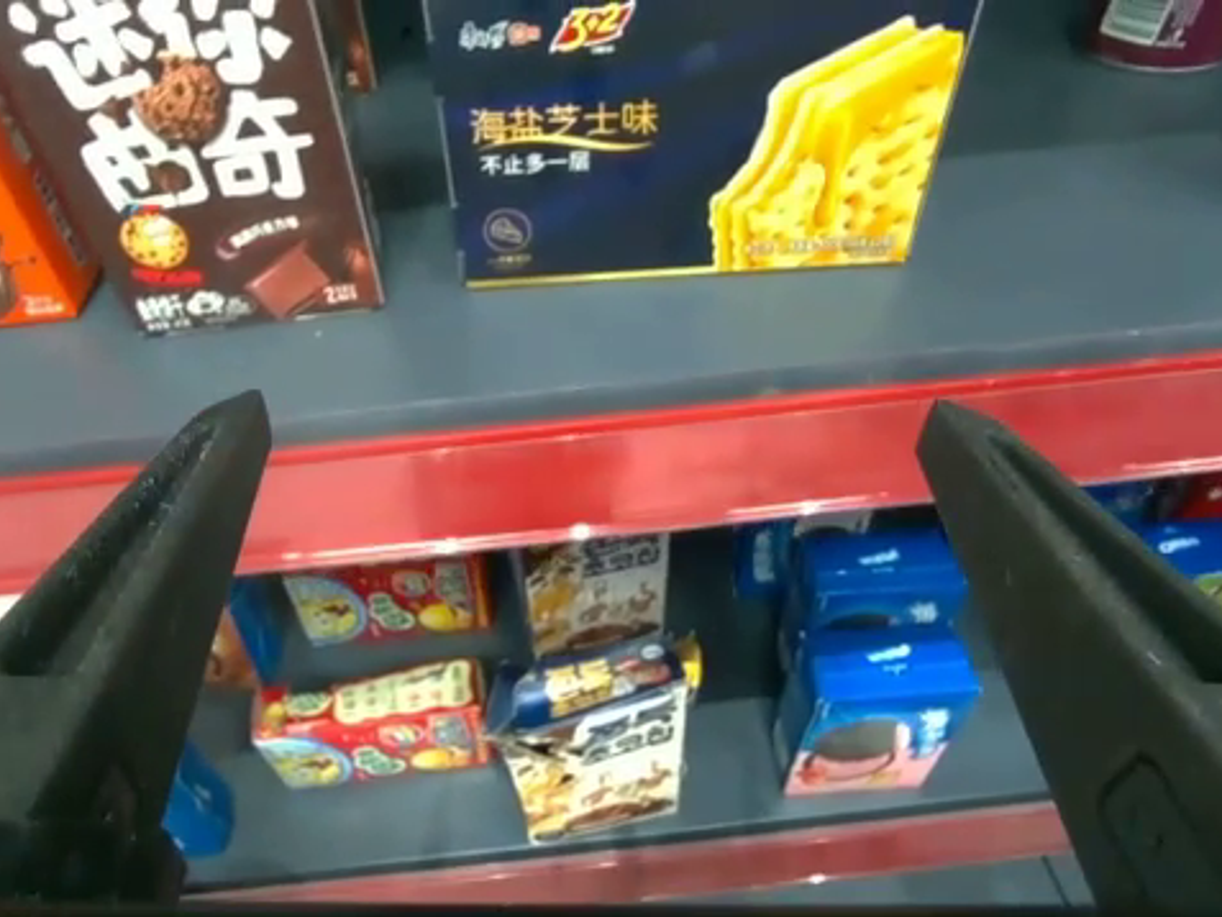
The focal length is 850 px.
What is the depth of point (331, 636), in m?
0.641
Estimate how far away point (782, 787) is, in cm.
57.8
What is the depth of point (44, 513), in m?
0.268
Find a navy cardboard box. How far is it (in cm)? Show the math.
Pixel: (698, 129)
Opposite edges: (444, 144), (938, 144)
Span in pixels = 938 - 444 = 494 px
Physical span ≈ 15.9 cm
Distance from the camera = focal length · physical span / span in pixels = 850 · 15.9 / 494 = 27.4 cm
